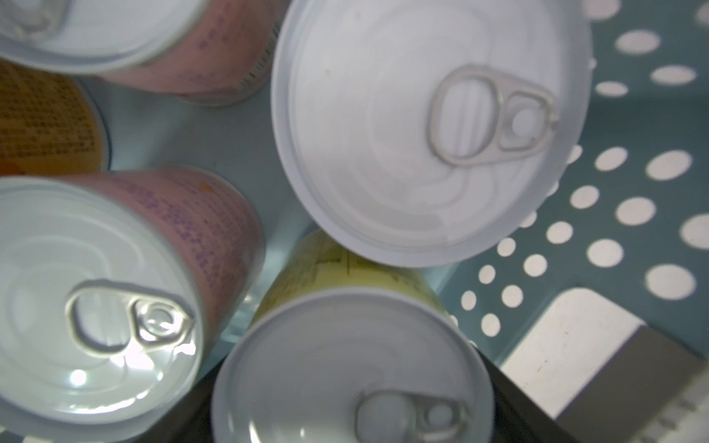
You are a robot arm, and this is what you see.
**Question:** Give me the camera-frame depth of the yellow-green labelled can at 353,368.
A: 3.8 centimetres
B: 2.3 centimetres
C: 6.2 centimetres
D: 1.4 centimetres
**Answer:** C

